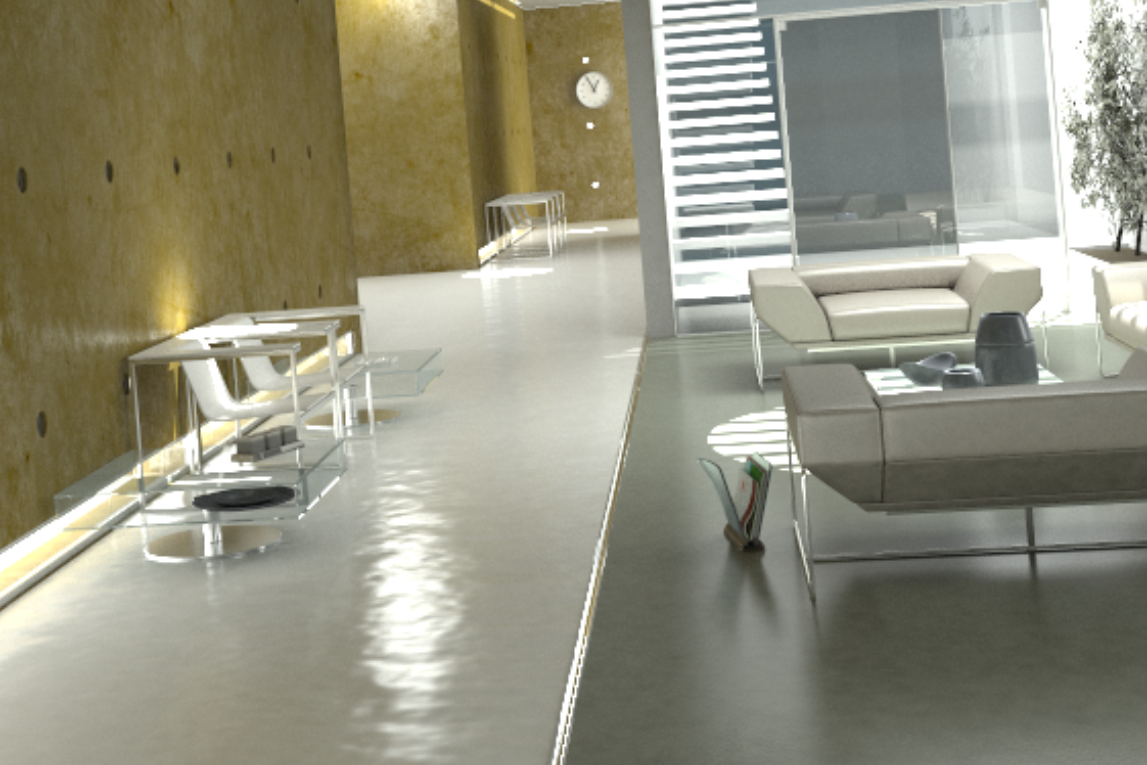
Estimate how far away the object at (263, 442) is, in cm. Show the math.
Opposite edges: (235, 449), (298, 437)
Actual span: about 24.9 cm
Span in the image = sqrt((298 - 235)^2 + (449 - 437)^2) = 64 px
Focal length: about 1810 px
Distance from the camera = focal length * actual span / span in the image = 1810 * 24.9 / 64 = 704.2 cm
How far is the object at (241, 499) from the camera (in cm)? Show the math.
Opposite edges: (207, 498), (286, 490)
Actual span: about 29.4 cm
Span in the image = sqrt((286 - 207)^2 + (498 - 490)^2) = 79 px
Distance from the camera = focal length * actual span / span in the image = 1810 * 29.4 / 79 = 673.6 cm
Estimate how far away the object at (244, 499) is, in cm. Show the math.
Opposite edges: (193, 503), (294, 493)
Actual span: about 38.0 cm
Span in the image = sqrt((294 - 193)^2 + (503 - 493)^2) = 101 px
Distance from the camera = focal length * actual span / span in the image = 1810 * 38.0 / 101 = 681.0 cm
